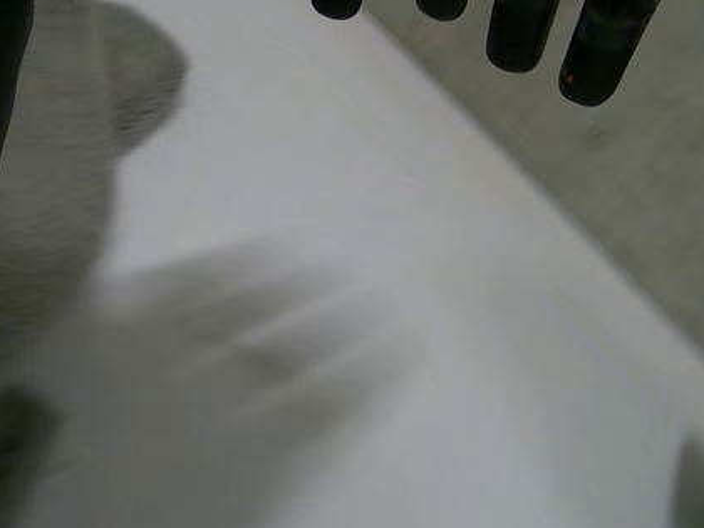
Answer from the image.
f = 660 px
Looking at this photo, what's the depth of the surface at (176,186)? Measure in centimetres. 28.4cm
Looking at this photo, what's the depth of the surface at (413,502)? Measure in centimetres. 24.6cm
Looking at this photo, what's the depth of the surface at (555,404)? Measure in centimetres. 36.9cm
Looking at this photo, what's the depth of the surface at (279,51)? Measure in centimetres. 47.0cm
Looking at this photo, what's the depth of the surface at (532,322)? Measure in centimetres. 42.5cm
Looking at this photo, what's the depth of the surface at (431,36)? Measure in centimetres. 70.9cm
